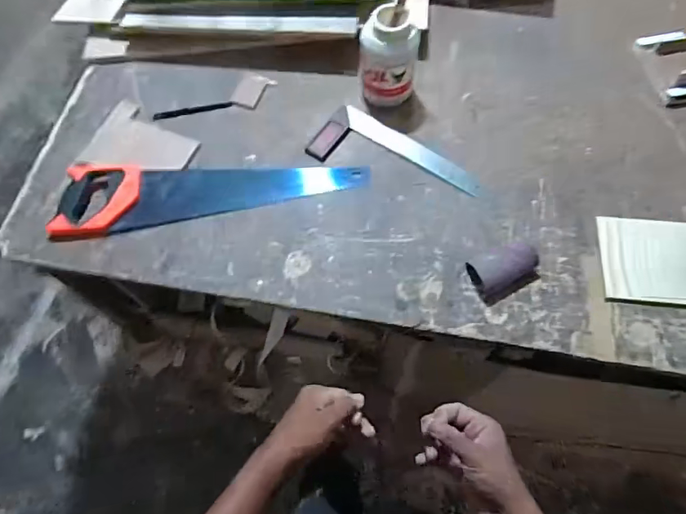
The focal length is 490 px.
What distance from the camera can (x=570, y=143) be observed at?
2.746 ft

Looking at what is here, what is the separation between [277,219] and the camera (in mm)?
818

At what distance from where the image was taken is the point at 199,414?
1.463 m

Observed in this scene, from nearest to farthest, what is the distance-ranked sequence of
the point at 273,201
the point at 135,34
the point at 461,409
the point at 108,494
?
1. the point at 461,409
2. the point at 273,201
3. the point at 135,34
4. the point at 108,494

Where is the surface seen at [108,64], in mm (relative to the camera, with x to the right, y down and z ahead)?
(-456, -375, 952)

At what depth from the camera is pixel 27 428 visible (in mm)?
1458

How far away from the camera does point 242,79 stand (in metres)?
0.930

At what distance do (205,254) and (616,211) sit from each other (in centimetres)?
68.1

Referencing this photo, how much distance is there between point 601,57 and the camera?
91.6 cm

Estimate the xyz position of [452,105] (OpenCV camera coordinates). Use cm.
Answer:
(20.1, -27.9, 90.2)

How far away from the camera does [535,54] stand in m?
0.937

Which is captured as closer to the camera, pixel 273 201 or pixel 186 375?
pixel 273 201

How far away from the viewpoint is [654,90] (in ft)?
2.883

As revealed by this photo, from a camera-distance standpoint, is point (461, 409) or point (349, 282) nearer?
point (461, 409)

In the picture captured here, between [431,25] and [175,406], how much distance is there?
1235 millimetres

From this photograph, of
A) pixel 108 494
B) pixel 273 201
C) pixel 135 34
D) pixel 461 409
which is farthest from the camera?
pixel 108 494

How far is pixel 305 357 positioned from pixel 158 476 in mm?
550

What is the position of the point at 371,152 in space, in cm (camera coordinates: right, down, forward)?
(5.0, -18.2, 85.2)

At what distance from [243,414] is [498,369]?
75.2 cm

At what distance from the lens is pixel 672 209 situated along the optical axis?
804mm

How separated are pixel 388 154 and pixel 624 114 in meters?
0.409

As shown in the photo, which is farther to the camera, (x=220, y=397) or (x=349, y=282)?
(x=220, y=397)

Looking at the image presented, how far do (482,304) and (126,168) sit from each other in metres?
0.635
